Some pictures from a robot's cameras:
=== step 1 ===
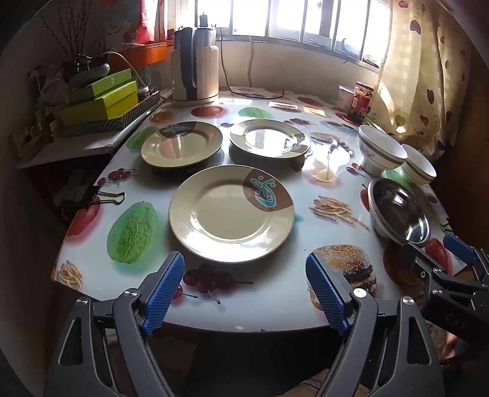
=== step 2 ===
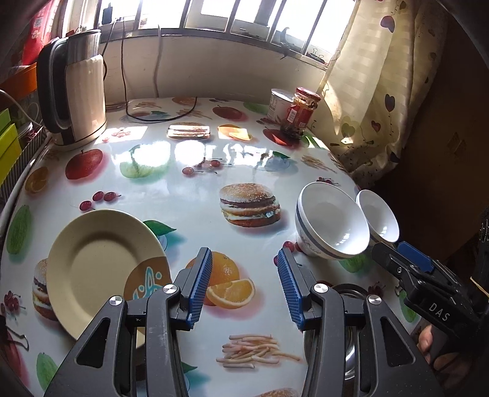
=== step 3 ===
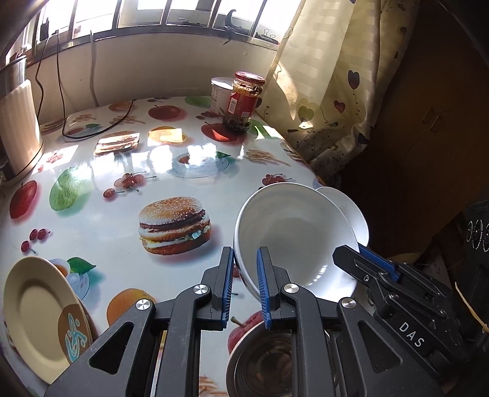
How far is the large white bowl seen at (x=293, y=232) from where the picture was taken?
roughly 16.1 centimeters
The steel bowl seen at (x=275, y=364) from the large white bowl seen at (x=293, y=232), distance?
roughly 15.3 centimeters
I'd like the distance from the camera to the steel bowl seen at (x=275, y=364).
roughly 15.1 centimeters
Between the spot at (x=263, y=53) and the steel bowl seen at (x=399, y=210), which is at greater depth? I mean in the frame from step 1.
the spot at (x=263, y=53)
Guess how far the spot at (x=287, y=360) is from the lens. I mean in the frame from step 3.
roughly 15.6 centimeters
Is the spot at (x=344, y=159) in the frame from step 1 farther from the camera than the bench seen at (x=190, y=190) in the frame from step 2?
yep
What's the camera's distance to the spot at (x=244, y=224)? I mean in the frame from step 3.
roughly 13.6 centimeters
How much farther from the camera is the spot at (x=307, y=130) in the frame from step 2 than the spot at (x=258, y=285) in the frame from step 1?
37.3 centimeters
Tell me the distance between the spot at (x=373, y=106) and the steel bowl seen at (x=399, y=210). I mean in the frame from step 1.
roughly 61.1 centimeters
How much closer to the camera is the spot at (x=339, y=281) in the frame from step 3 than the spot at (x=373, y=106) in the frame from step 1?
42.7 centimeters
